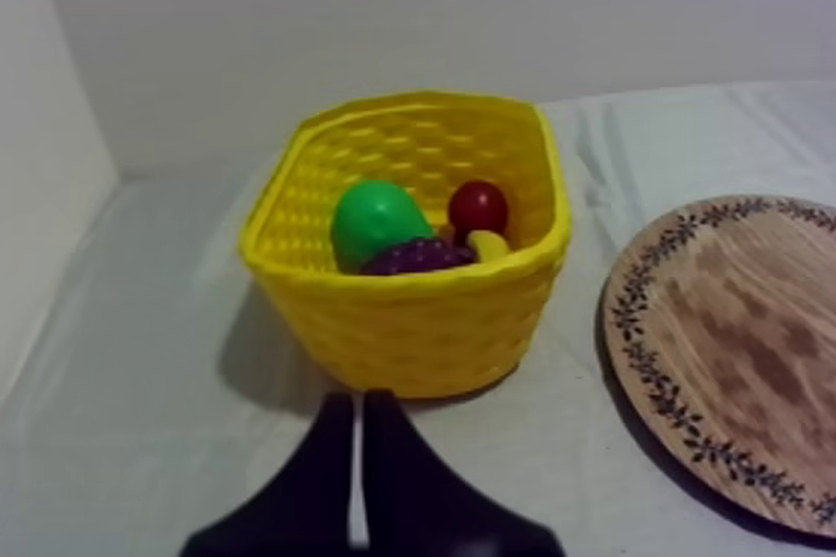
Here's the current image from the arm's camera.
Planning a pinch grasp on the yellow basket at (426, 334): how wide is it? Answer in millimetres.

184 millimetres

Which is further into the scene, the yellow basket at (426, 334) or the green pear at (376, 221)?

The green pear

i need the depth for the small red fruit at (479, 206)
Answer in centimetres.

44.7 centimetres

